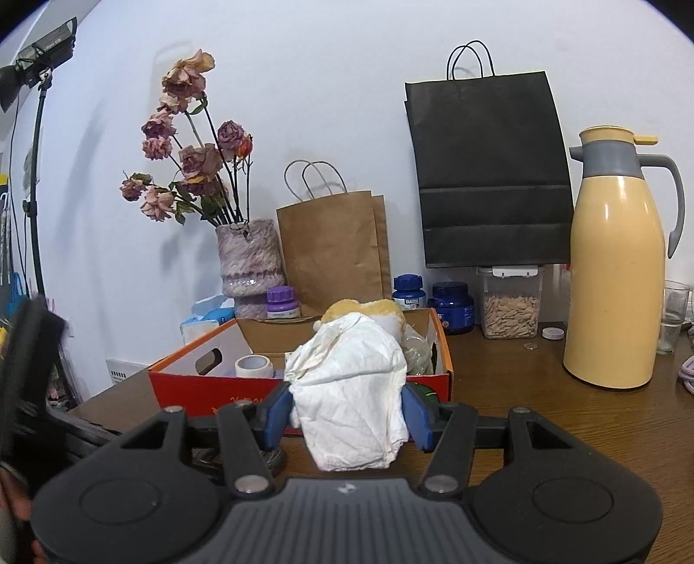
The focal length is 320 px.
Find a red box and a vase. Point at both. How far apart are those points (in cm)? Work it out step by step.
Red box: at (177, 380), depth ≈ 30.8 cm
Vase: at (249, 247), depth ≈ 58.9 cm
Gap across the image ≈ 19.8 cm
Depth gap = 58.9 - 30.8 = 28.1 cm
Total distance = √(gap across the image² + depth gap²) = √(19.8² + 28.1²) = 34.4 cm
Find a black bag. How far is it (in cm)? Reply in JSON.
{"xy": [490, 157], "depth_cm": 42.7}
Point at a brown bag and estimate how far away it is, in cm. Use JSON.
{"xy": [333, 237], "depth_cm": 57.7}
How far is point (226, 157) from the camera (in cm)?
48.9
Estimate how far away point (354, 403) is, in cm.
12.7
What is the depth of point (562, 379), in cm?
33.6
